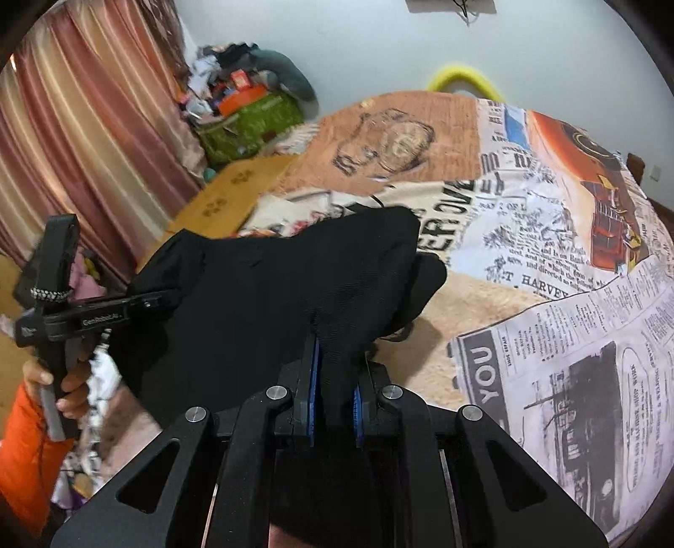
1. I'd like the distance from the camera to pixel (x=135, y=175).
The camera is separated from pixel (x=135, y=175) by 44.3 inches.
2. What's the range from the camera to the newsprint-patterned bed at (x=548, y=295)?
From where the picture was taken, the newsprint-patterned bed at (x=548, y=295) is about 5.7 inches away.
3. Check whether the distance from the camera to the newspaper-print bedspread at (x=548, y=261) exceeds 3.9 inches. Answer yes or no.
yes
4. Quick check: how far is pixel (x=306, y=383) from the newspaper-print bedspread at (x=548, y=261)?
The real-world distance between pixel (x=306, y=383) and the newspaper-print bedspread at (x=548, y=261) is approximately 8.9 inches.
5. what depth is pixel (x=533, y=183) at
From the lens, pixel (x=533, y=183) is about 9.2 inches away.
